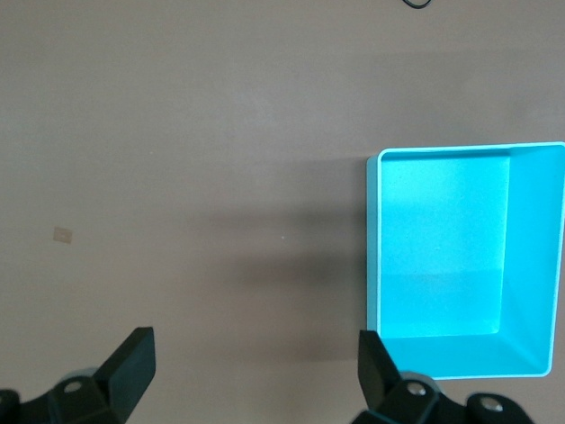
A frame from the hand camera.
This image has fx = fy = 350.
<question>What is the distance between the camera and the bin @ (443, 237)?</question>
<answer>55.0 cm, roughly.</answer>
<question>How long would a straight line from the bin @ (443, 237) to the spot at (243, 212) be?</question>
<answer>Roughly 31.8 cm.</answer>
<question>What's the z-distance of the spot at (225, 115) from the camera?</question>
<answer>It's about 52.3 cm away.</answer>
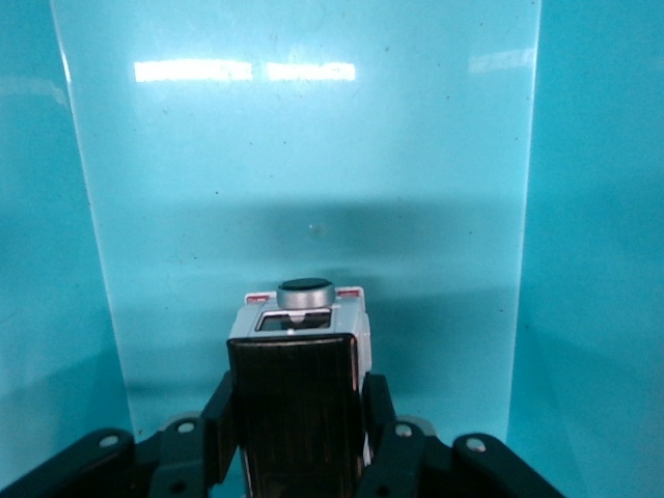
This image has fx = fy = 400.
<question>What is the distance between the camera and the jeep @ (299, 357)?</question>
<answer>13.4 cm, roughly.</answer>
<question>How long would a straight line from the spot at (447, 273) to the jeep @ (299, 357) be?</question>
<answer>Roughly 11.6 cm.</answer>
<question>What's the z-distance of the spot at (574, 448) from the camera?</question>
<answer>It's about 18.2 cm away.</answer>
